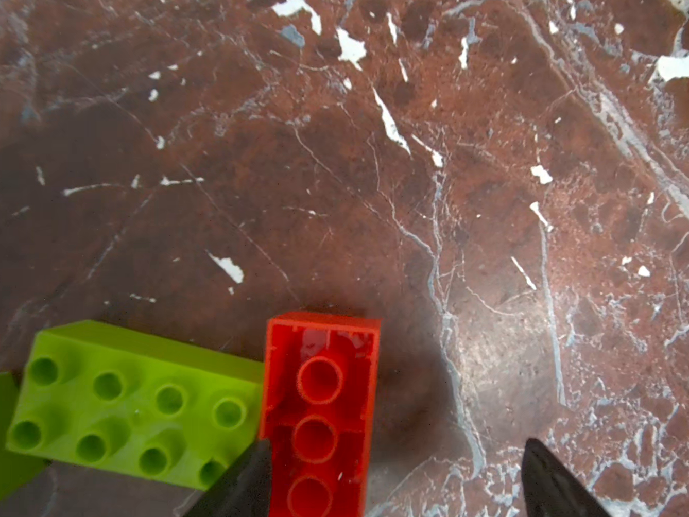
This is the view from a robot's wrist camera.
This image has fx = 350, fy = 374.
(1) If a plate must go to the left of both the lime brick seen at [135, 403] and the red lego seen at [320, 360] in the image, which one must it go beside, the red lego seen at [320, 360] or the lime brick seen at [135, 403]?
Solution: the lime brick
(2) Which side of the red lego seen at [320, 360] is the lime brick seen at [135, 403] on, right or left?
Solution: left
